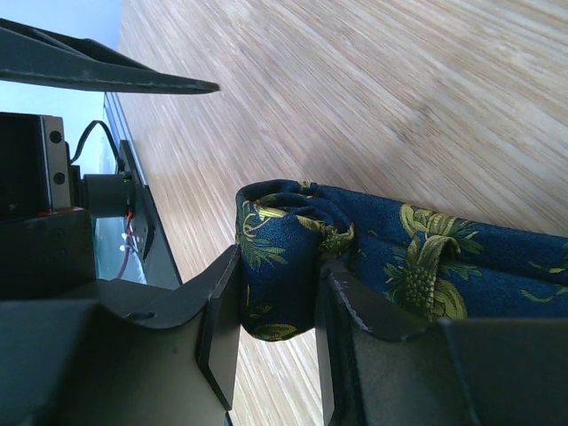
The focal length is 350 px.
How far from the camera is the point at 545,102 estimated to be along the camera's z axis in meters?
0.099

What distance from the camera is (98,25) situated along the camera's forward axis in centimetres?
60.5

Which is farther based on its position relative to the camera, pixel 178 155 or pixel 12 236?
pixel 178 155

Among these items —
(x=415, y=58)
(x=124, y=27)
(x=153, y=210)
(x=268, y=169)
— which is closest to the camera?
(x=415, y=58)

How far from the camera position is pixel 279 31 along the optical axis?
0.667ft

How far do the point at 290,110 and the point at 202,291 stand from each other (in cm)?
13.4

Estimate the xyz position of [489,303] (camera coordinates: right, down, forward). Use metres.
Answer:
(0.059, 0.026, 0.100)

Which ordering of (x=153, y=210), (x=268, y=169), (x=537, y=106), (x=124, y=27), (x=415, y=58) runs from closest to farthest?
(x=537, y=106), (x=415, y=58), (x=268, y=169), (x=153, y=210), (x=124, y=27)

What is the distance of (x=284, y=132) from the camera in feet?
0.668

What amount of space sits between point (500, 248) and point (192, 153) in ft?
0.916

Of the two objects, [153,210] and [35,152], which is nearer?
[35,152]

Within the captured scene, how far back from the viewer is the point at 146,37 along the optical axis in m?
0.432

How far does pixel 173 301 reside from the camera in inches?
3.37

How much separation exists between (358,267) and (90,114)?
75.0cm

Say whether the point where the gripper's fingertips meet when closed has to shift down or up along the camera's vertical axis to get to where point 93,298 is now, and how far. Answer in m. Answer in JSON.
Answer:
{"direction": "down", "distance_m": 0.022}

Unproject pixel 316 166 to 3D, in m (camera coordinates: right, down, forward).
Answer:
(0.016, -0.024, 0.182)

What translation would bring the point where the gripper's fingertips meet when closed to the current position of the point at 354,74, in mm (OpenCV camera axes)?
(34, -81, 8)

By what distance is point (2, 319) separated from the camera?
3.3 cm

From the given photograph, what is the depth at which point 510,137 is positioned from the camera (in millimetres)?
107

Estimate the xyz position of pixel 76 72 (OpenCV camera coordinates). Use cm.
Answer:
(-7.0, -4.7, 11.6)

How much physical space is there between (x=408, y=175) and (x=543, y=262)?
0.057 m

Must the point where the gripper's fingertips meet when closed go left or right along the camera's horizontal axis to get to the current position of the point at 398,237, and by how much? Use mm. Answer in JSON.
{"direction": "right", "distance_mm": 45}

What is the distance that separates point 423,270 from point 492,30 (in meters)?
0.080

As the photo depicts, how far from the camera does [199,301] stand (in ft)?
0.280

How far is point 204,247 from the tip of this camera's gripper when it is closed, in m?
0.179

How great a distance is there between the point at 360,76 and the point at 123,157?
47.7 cm

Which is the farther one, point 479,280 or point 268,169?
point 268,169
